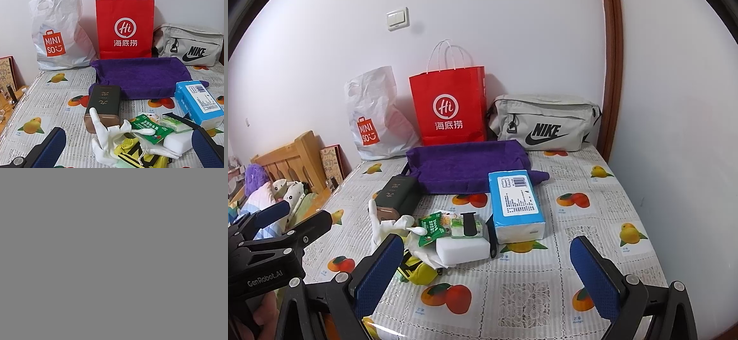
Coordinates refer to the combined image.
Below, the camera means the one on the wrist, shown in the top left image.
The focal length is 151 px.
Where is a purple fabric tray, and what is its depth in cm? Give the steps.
Location: (144, 74)
Edge pixels: (95, 80), (191, 76)
Span in the image = √((191 - 95)² + (80 - 76)²) = 96 px
True span ≈ 34.4 cm
Distance = focal length · true span / span in the image = 151 · 34.4 / 96 = 54.1 cm
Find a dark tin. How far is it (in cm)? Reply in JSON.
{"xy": [104, 105], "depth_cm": 35.1}
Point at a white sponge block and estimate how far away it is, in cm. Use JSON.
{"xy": [177, 142], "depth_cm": 28.1}
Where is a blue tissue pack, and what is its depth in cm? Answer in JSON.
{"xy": [199, 103], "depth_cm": 37.1}
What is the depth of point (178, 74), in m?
0.556
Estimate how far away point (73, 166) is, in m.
0.278
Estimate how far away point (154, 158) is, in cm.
27.2
